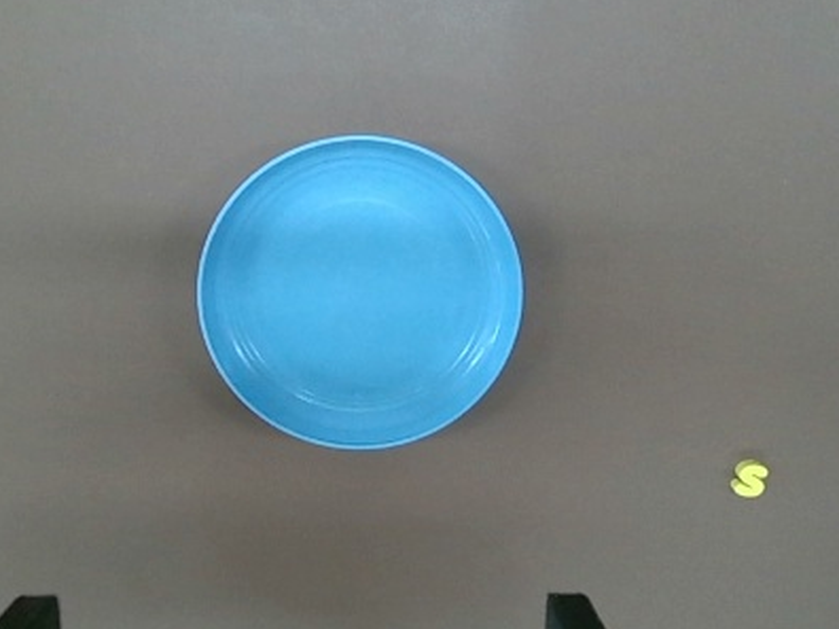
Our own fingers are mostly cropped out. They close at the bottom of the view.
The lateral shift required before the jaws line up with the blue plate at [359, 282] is 1.0 centimetres right.
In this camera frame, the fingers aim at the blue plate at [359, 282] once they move up.
